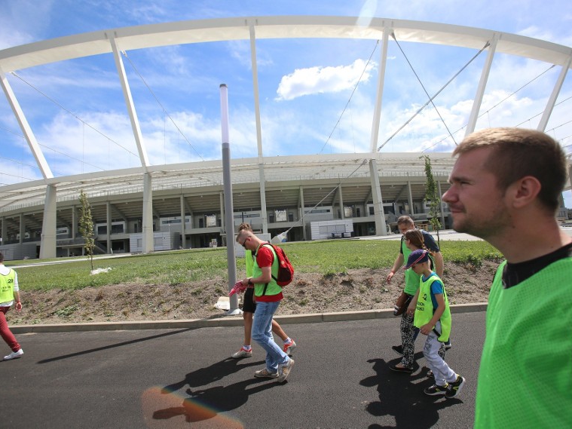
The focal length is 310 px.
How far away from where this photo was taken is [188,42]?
26.9 m

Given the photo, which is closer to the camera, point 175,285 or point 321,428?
point 321,428

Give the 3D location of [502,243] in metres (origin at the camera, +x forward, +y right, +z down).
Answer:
(1.02, 0.71, 0.10)

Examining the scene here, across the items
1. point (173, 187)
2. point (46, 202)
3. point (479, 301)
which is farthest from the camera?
point (173, 187)

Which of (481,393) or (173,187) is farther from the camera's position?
(173,187)

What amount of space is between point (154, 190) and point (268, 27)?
31703 millimetres

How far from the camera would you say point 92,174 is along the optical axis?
31219 mm

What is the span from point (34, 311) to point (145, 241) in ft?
77.1

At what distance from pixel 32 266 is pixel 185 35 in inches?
827

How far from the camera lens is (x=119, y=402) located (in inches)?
136

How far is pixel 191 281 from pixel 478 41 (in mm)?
33349

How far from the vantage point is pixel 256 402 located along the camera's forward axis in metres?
3.31

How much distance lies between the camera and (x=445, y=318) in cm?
334

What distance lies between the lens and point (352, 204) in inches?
2262

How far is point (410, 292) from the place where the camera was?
4143mm

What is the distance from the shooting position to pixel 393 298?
6.79 m

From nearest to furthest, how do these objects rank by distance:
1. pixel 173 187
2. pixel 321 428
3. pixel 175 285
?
pixel 321 428
pixel 175 285
pixel 173 187

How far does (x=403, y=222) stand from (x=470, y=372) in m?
2.10

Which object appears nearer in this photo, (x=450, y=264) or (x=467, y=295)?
(x=467, y=295)

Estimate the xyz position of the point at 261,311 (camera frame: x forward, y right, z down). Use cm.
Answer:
(387, -31, 121)

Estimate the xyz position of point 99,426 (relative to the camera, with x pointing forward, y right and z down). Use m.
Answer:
(3.03, -1.84, 2.09)

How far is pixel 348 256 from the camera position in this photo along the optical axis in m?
11.8

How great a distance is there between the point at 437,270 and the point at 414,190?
5487cm
